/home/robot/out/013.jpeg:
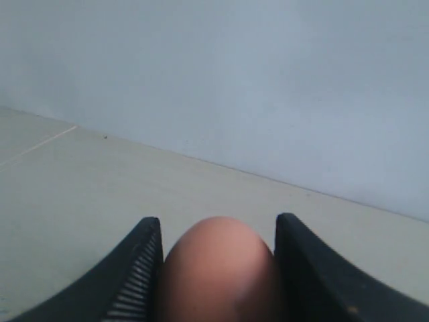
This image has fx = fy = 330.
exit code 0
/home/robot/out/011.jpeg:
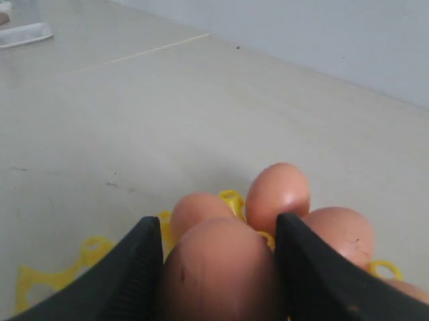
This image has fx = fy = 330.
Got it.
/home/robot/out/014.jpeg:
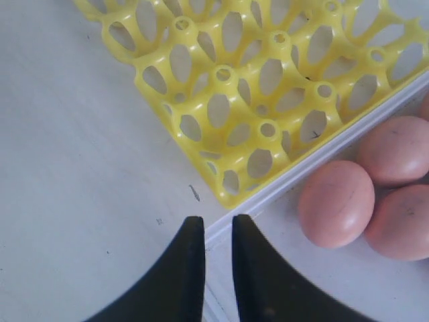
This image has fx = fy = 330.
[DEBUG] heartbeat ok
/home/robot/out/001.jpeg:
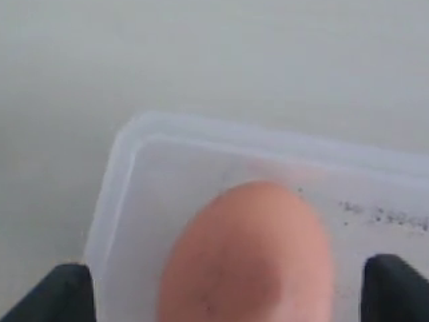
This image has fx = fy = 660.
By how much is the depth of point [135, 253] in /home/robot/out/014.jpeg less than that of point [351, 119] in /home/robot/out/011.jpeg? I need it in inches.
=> 6.1
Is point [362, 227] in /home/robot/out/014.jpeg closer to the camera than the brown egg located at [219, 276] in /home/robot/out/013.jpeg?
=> no
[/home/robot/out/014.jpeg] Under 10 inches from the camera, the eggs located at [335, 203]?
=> yes
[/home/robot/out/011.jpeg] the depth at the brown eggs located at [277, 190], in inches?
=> 8.5
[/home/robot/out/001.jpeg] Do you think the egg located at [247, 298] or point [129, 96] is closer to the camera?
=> egg located at [247, 298]
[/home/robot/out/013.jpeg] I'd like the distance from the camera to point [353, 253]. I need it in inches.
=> 15.0
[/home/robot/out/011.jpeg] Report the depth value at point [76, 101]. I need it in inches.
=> 19.8
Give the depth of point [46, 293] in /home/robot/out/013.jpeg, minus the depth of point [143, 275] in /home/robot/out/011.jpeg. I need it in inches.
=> 11.4
